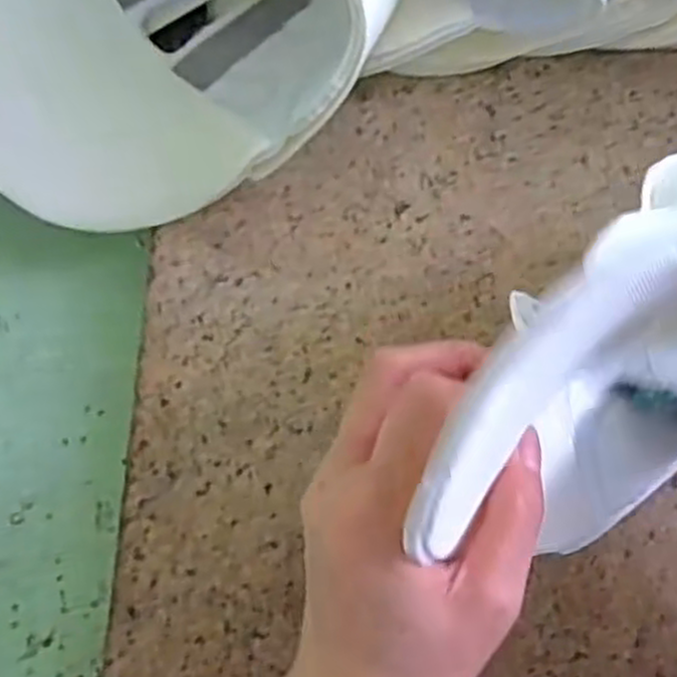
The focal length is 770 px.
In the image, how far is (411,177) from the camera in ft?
1.235

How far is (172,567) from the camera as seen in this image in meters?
0.345

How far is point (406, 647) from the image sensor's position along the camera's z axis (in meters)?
0.216

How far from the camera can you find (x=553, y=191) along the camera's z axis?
1.181 feet

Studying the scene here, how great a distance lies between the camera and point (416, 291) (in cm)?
36.0

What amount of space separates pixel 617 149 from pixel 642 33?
0.054 meters

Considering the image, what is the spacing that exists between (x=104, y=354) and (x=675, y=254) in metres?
0.301

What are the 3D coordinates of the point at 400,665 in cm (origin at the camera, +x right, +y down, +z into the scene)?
(1.8, 9.3, 21.7)

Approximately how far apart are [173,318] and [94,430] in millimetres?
68

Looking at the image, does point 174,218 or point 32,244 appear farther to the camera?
point 32,244

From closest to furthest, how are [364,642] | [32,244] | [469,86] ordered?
1. [364,642]
2. [469,86]
3. [32,244]

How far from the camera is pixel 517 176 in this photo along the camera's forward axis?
365 mm

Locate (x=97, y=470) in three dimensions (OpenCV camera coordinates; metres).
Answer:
(-0.108, 0.063, 0.392)

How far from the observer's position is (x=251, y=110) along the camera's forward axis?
0.369 metres

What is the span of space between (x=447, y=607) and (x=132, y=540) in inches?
7.01

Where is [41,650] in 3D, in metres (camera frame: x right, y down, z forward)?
(-0.125, 0.138, 0.368)

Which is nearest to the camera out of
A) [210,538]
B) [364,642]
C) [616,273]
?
[616,273]

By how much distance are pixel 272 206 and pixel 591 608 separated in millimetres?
235

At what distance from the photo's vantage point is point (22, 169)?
0.404m

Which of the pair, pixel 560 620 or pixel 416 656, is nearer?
pixel 416 656

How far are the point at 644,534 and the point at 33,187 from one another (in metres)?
0.322

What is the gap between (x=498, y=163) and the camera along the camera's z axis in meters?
0.369

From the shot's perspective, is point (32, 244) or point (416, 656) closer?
point (416, 656)
